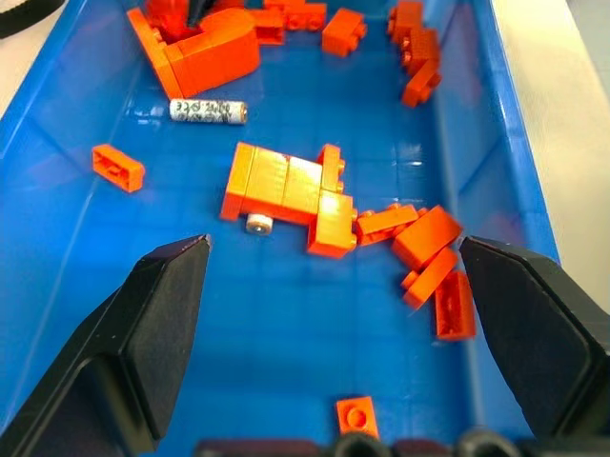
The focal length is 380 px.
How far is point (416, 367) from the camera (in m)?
0.168
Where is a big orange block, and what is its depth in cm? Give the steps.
Pixel: (119, 168)
Endpoints: (93, 154), (142, 182)
Span in the image = √((142 - 93)² + (182 - 154)²) = 56 px
Real span ≈ 3.2 cm
Distance from the camera = focal length × real span / span in the image = 380 × 3.2 / 56 = 21.7 cm
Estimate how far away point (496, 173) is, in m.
0.163
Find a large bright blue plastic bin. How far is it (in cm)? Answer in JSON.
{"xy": [301, 332], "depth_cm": 17.6}
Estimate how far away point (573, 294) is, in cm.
6.7
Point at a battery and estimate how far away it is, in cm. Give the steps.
Pixel: (223, 111)
Endpoints: (169, 109), (246, 112)
Span in the image = √((246 - 169)² + (112 - 109)²) = 77 px
Real span ≈ 4.6 cm
Distance from the camera = focal length × real span / span in the image = 380 × 4.6 / 77 = 22.7 cm
